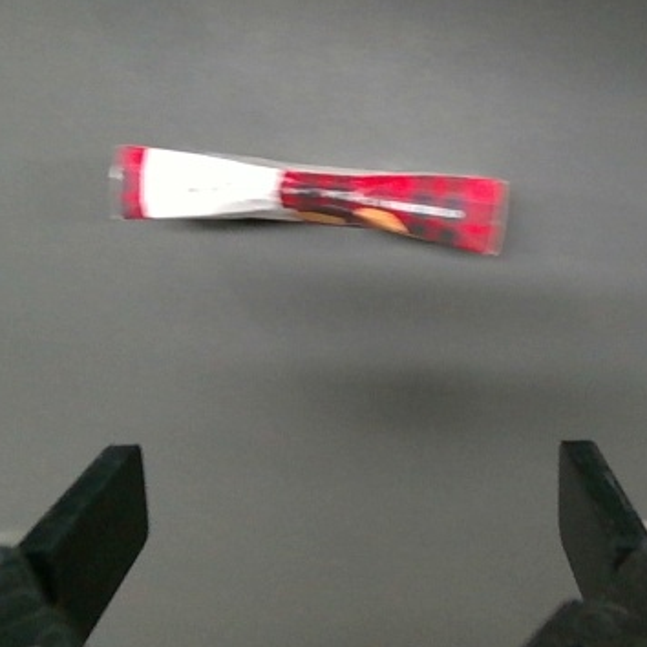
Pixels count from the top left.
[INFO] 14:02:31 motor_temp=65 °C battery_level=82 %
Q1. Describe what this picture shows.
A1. A long, thin red and white packet in clear wrapping lies on a plain grey surface, with two dark gripper fingers at the bottom corners.

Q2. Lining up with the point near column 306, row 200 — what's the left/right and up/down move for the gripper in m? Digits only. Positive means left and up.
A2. (0.036, 0.027)

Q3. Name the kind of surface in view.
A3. It is a plain, smooth grey surface.

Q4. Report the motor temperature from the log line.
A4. 65 °C

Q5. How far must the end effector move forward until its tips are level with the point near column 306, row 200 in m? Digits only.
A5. 0.228

